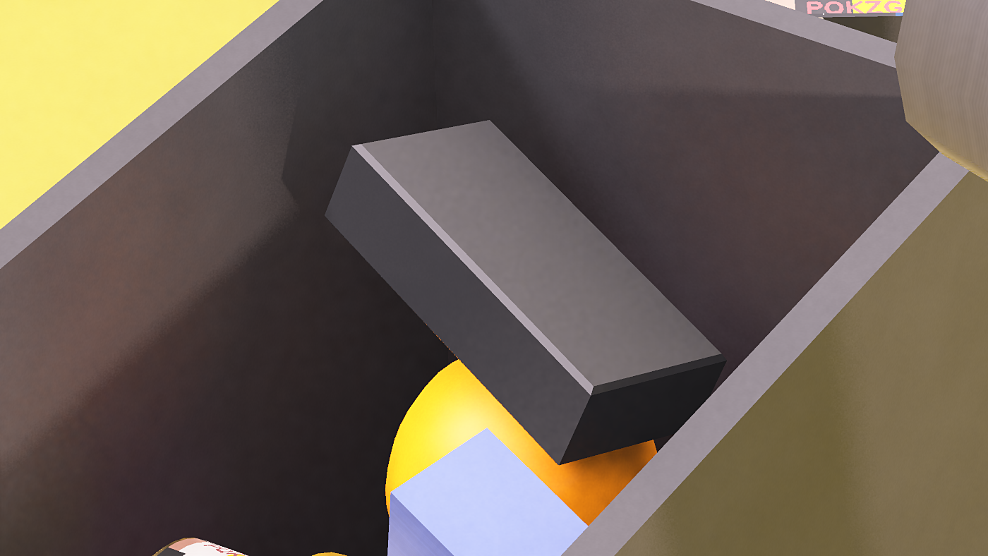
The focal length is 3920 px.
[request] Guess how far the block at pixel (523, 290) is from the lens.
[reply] The block at pixel (523, 290) is at a depth of 1.024 m.
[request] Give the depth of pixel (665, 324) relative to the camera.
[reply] Pixel (665, 324) appears at a camera distance of 1.034 m.
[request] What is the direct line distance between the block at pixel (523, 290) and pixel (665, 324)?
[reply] Taking depth into account, the block at pixel (523, 290) and pixel (665, 324) are 0.040 m apart.
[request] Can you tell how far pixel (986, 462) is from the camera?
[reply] The camera sees pixel (986, 462) at a depth of 1.095 m.
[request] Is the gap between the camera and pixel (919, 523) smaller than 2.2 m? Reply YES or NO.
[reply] YES
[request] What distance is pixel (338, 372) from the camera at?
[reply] The camera is separated from pixel (338, 372) by 1.159 m.
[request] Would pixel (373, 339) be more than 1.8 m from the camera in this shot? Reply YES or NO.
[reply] NO
